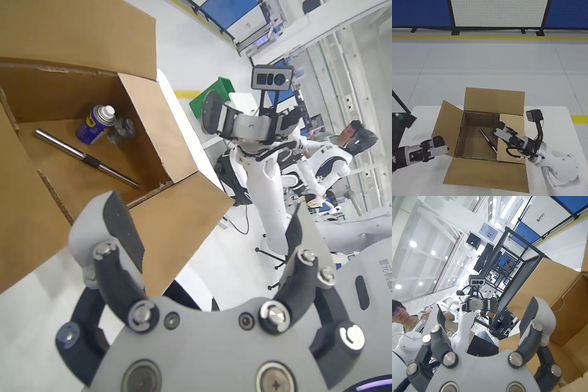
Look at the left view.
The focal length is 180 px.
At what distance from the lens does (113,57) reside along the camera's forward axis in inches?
12.34

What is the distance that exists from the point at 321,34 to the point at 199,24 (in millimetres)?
2940

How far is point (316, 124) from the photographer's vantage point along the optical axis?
4934 millimetres

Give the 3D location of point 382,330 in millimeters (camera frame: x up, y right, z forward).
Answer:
(-197, 269, 209)

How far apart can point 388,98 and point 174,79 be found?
215.69 inches

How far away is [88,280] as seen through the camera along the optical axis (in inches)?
3.14

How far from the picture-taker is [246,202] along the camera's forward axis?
2089 mm

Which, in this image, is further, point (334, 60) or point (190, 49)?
point (334, 60)

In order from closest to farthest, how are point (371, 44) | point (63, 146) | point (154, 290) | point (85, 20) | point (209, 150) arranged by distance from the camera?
point (154, 290) → point (85, 20) → point (63, 146) → point (209, 150) → point (371, 44)

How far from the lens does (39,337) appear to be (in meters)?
0.28

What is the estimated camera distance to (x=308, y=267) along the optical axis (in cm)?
7.2

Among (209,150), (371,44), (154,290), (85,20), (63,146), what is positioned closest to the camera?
(154,290)

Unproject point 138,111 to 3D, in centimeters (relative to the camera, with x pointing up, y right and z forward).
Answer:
(15.8, -10.8, 33.3)

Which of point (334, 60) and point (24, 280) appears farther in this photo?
point (334, 60)

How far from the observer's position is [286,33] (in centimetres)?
391.6

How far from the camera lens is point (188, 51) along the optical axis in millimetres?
2462

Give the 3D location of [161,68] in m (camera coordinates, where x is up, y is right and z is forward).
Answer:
(1.385, -0.381, 1.902)

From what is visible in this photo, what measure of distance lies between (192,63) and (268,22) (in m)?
3.11

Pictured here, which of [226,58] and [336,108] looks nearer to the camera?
[226,58]

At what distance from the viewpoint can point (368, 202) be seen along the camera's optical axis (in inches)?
187.37

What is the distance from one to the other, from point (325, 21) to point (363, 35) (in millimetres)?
1202

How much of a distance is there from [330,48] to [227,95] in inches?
189.23

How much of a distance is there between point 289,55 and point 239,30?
4.959 feet
